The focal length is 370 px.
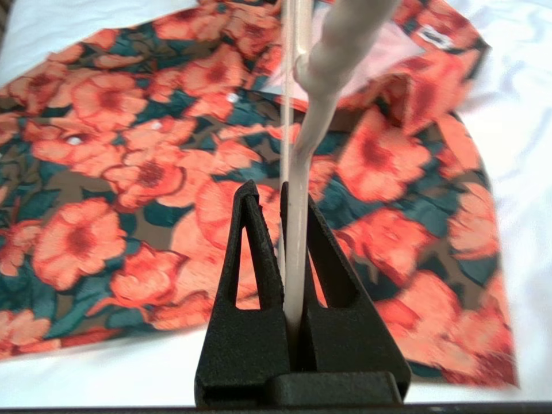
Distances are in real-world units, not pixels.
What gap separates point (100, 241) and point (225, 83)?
0.804 feet

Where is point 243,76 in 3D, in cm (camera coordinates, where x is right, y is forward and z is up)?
(-4.2, 46.7, 16.5)

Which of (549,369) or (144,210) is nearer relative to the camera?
(549,369)

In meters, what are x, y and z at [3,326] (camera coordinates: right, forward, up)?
(-0.255, 0.323, -0.112)

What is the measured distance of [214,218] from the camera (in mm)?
356

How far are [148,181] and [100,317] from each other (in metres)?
0.151

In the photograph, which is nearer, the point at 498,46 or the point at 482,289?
the point at 482,289

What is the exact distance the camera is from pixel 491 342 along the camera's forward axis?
26.0 centimetres

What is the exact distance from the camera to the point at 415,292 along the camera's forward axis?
11.27 inches

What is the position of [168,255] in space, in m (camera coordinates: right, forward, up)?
(-0.102, 0.343, -0.045)

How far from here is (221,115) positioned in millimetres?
431

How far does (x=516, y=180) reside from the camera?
33.4 centimetres

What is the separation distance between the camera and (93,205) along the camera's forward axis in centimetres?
38.5

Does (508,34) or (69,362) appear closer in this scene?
(69,362)

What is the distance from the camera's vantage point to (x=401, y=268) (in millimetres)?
299

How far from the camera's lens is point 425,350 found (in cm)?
26.6

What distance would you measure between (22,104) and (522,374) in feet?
2.070

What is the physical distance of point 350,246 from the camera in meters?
0.318

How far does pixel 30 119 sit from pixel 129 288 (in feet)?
0.964

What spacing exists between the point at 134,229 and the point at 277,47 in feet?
0.971

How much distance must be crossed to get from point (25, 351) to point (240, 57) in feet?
1.351
